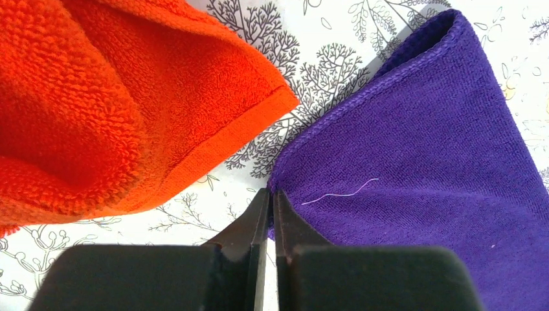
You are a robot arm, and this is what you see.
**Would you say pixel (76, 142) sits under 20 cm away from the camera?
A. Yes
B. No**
A

